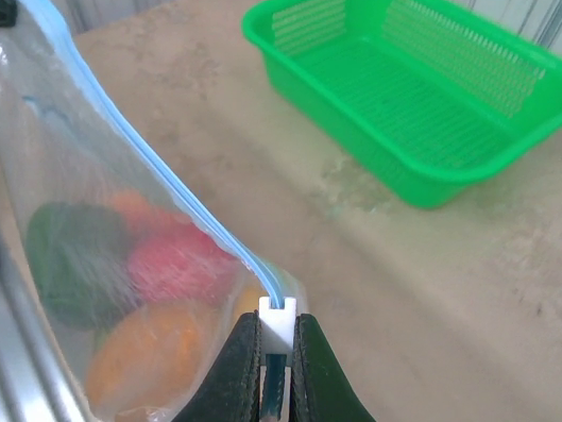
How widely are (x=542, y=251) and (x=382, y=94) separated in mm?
283

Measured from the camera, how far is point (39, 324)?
39.1 cm

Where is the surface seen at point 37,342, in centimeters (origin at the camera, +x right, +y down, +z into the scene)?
(-22.3, 12.1, 38.1)

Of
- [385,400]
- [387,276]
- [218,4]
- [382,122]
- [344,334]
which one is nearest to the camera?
[385,400]

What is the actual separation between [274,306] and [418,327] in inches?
13.07

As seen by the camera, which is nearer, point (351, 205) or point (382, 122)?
point (351, 205)

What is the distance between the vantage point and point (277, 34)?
22.86 inches

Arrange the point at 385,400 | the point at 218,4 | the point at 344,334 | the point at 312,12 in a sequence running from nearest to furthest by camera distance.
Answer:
the point at 385,400 → the point at 344,334 → the point at 312,12 → the point at 218,4

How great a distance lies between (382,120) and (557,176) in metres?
0.22

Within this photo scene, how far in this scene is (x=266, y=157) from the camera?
20.32 inches

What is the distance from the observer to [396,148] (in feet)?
1.30

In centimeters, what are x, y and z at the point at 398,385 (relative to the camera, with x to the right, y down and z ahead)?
(10.0, 14.8, 36.2)

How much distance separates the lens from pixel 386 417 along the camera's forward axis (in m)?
0.35

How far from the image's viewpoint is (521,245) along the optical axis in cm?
44.4

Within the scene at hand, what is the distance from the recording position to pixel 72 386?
35.7 cm

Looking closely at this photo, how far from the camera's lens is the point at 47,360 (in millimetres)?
371

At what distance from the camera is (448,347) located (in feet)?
1.25

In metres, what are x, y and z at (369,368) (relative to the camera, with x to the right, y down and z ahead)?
(0.077, 0.137, 0.371)

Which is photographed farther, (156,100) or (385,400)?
(156,100)

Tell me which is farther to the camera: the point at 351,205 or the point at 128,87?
the point at 128,87

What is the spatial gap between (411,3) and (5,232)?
59.7 cm

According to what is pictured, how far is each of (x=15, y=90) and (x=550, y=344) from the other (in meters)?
0.47

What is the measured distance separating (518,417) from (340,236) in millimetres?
217
